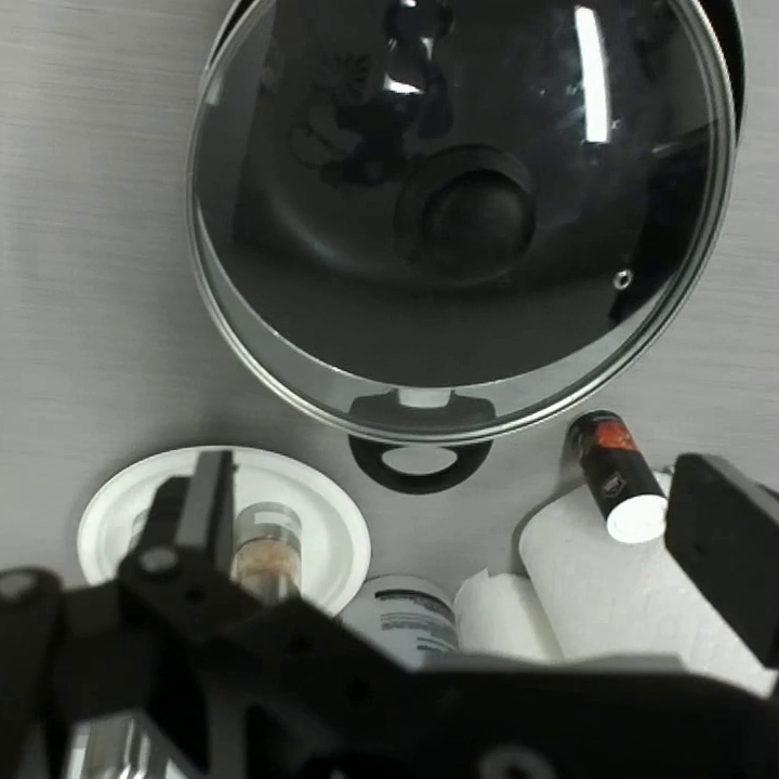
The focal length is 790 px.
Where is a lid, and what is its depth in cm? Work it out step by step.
Pixel: (341, 302)
Endpoints: (188, 222), (722, 222)
Size in the image = 722 - 188 = 534 px
True size ≈ 25.1 cm
Depth = focal length × true size / size in the image = 790 × 25.1 / 534 = 37.1 cm
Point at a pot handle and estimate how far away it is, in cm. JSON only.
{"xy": [422, 484], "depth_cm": 49.5}
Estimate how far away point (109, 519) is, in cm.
62.9
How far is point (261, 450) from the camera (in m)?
0.606
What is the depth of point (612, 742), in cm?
8.6
